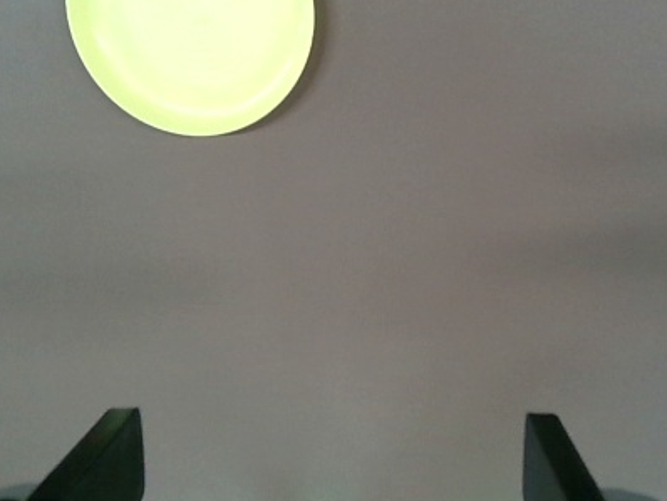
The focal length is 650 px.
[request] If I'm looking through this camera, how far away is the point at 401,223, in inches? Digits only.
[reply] 21.1
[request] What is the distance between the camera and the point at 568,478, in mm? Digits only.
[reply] 120
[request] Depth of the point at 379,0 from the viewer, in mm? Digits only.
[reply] 470
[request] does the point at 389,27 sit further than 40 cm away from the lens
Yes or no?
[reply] yes
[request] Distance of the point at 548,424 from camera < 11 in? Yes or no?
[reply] yes
